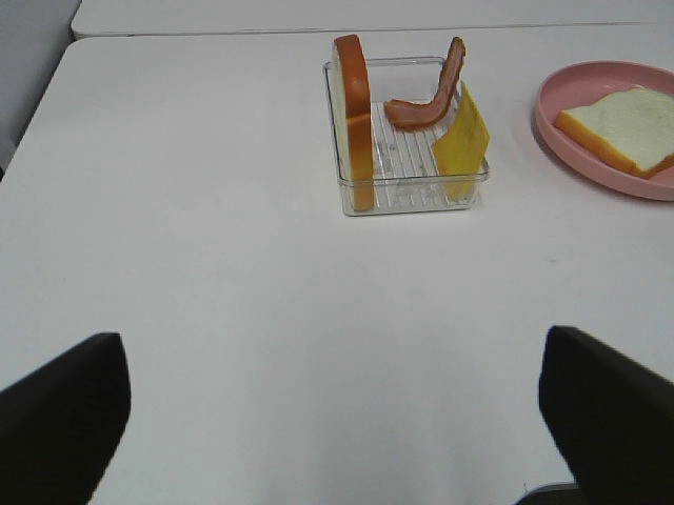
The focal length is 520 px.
Input: Determine the axial distance between the fingertips and the yellow cheese slice. Roughly is fine. Write numbers in words.
Output: Thirty-nine centimetres
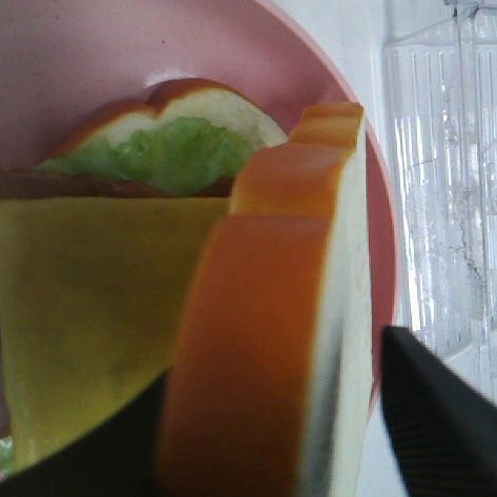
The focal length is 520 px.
Input: Determine the axial distance between the fingertips and the plate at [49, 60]. Roughly is fine. Write numbers in words.
Output: Five centimetres
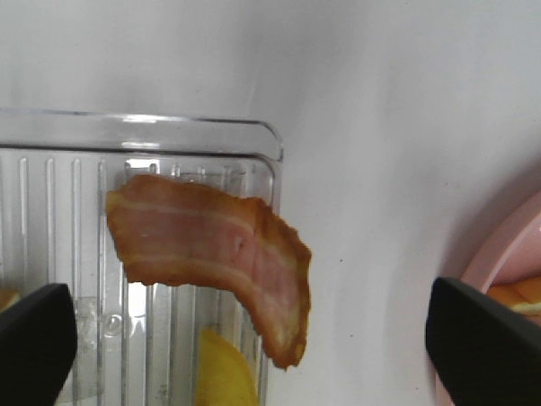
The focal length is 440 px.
Input: Determine the axial distance between the fingertips and the tray at [44, 166]. Roughly is fine. Write numbers in words.
Output: Nine centimetres
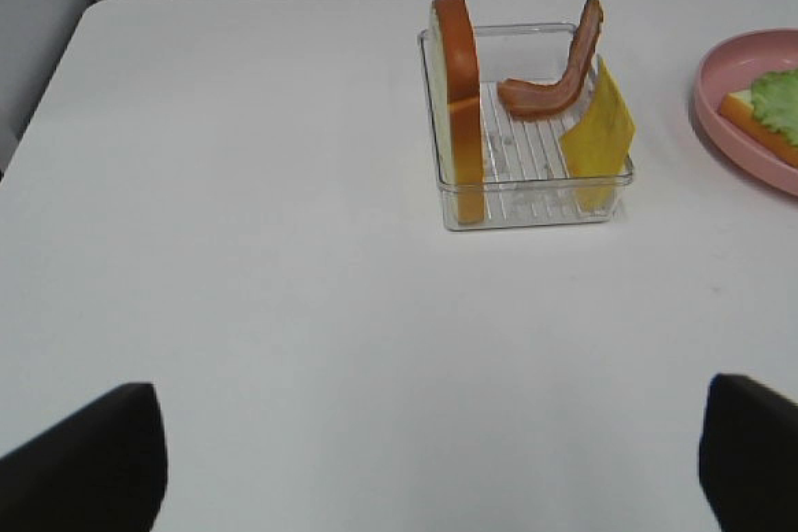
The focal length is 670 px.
Input: Determine the axial distance between the fingertips and the toast slice at [453, 76]. Roughly is fine. Write numbers in words.
Output: Thirty-two centimetres
